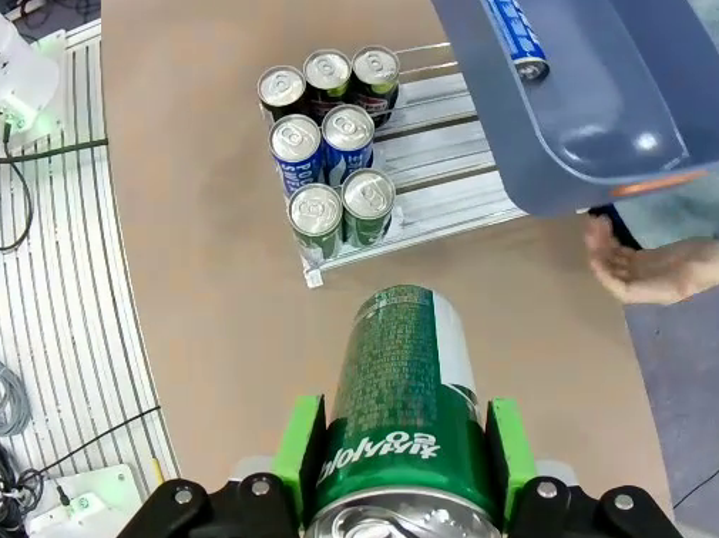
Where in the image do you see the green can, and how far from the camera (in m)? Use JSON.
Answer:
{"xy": [400, 427], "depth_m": 0.120}

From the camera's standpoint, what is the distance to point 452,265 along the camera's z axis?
61.6 centimetres

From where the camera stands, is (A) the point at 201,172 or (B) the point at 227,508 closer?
(B) the point at 227,508

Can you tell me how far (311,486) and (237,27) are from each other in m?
0.711

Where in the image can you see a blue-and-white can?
(497, 7)

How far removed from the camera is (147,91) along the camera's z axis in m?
0.657

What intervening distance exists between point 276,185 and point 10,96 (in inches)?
21.17

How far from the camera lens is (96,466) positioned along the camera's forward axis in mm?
684

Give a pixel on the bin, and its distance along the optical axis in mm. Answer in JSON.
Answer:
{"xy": [583, 87], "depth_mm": 416}

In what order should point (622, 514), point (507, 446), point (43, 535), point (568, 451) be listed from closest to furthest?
1. point (622, 514)
2. point (507, 446)
3. point (568, 451)
4. point (43, 535)

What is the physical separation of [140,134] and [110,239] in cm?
19.5

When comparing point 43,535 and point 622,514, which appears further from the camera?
point 43,535

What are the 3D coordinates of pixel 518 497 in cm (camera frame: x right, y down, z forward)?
(3.4, 5.0, 10.1)

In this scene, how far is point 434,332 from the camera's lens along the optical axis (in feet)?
0.557

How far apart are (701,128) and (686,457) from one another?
5.105 ft

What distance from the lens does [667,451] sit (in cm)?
144.2

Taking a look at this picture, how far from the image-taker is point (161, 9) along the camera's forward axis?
0.685 meters

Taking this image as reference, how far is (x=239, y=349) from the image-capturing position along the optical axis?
59.4cm

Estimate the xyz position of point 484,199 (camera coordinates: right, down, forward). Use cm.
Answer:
(15.6, -8.7, 62.8)

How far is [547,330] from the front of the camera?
1.977 ft
